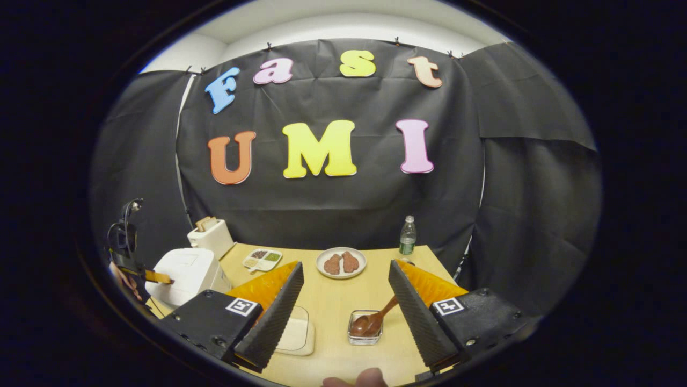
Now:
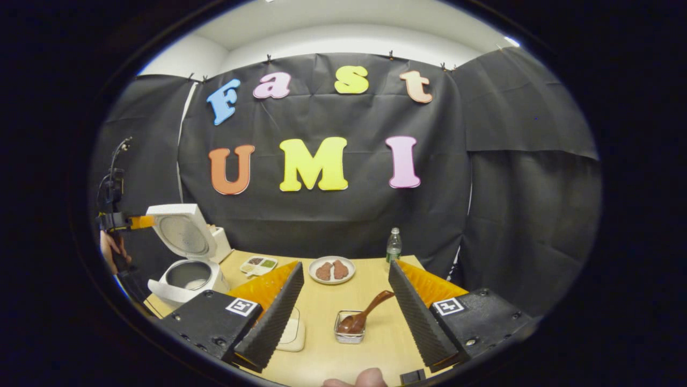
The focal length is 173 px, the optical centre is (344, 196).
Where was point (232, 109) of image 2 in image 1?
[231, 97]
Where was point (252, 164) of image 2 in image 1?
[253, 150]
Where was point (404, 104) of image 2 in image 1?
[414, 88]
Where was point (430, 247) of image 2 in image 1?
[441, 237]
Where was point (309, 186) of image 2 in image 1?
[315, 172]
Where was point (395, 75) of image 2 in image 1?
[403, 60]
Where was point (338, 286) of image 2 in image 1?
[349, 281]
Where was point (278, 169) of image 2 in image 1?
[281, 155]
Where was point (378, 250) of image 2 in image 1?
[390, 240]
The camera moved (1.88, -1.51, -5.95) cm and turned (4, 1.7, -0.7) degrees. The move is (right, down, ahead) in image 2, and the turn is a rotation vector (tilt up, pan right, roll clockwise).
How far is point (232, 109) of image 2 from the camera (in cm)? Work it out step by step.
Same point in image 1: (231, 97)
Lens distortion: too large to triangulate
Depth: about 73.9 cm
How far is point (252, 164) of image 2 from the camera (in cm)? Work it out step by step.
Same point in image 1: (253, 150)
Lens distortion: too large to triangulate
Depth: about 82.8 cm
